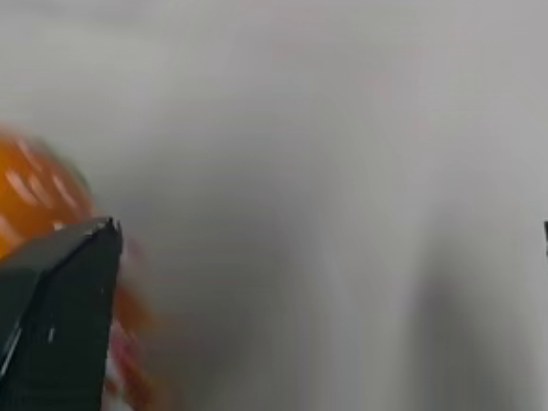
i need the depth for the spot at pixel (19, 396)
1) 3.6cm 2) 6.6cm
2
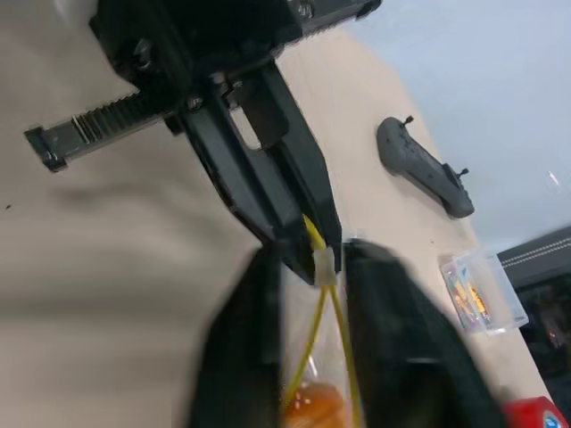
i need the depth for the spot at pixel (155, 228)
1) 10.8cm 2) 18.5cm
2
